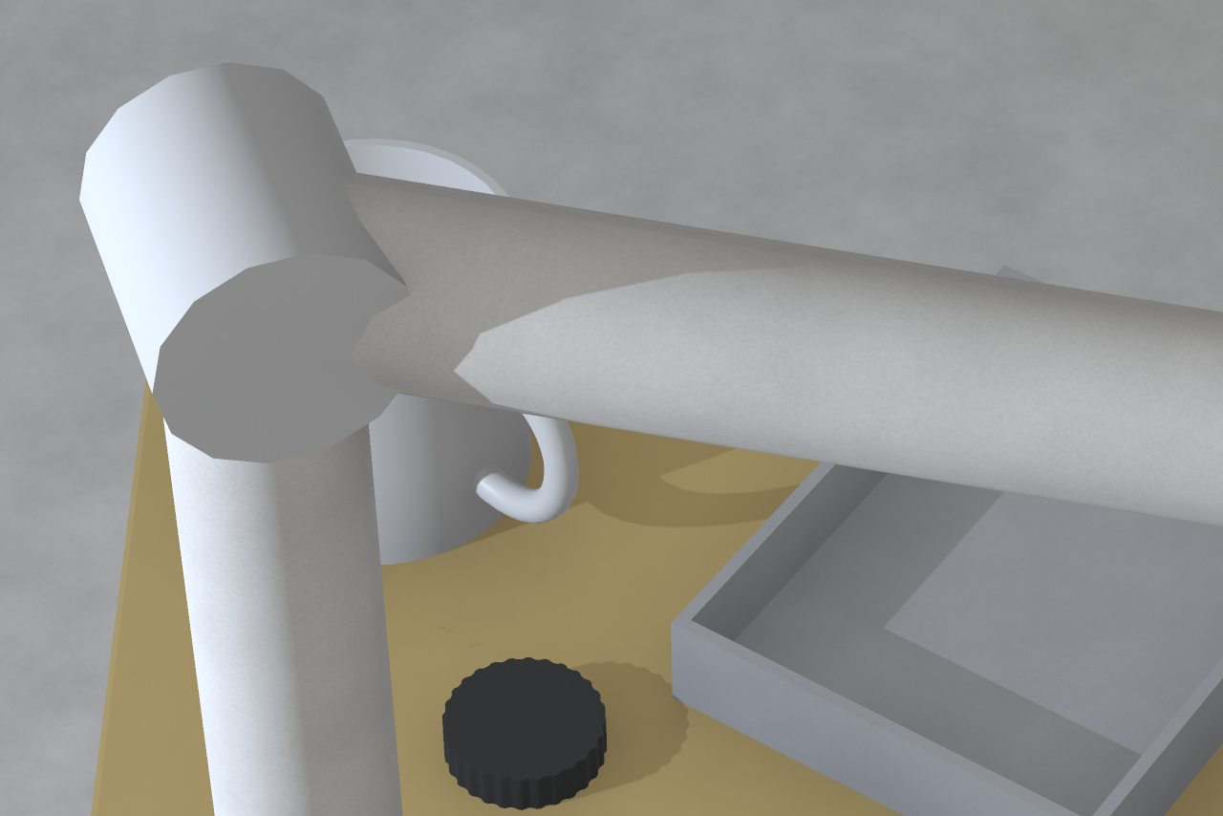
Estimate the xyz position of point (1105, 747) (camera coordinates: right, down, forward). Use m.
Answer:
(0.138, 0.095, 1.367)

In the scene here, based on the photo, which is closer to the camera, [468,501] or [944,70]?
[468,501]

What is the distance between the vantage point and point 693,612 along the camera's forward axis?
1367mm

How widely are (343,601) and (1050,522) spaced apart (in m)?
0.485

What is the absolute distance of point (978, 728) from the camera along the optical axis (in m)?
1.372

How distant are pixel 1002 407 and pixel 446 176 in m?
0.535

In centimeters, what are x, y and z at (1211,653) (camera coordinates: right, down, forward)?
(17.0, 7.0, 139.1)

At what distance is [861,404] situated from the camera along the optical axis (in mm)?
912

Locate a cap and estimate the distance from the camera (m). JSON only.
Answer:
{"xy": [525, 733], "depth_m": 1.362}

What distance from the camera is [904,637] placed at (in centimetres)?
139.7

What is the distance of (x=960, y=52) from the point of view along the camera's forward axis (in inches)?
114.87

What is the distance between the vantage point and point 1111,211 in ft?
9.239

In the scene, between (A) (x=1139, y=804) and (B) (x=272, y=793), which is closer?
(B) (x=272, y=793)

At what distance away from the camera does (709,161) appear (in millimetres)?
2853

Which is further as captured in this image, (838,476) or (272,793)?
(838,476)

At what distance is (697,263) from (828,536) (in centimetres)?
51.6

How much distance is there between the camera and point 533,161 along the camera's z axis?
2856mm

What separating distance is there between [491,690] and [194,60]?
5.226 ft
